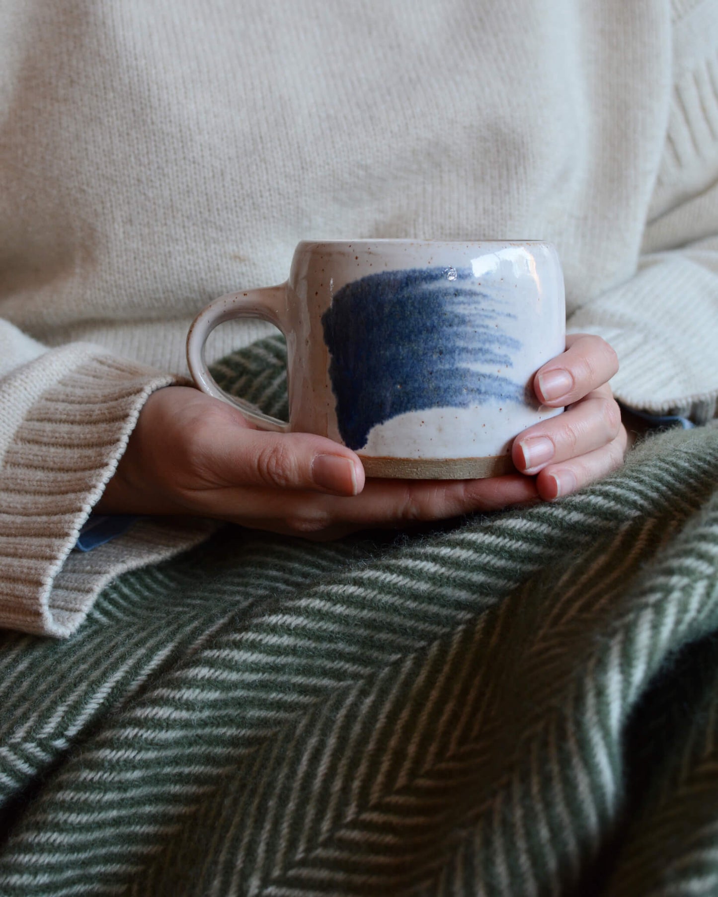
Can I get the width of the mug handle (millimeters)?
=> 35 mm.
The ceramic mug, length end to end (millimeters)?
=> 120 mm.
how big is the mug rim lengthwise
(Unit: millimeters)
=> 78 mm.
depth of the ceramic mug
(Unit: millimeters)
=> 370 mm.
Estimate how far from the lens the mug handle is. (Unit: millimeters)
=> 421 mm.
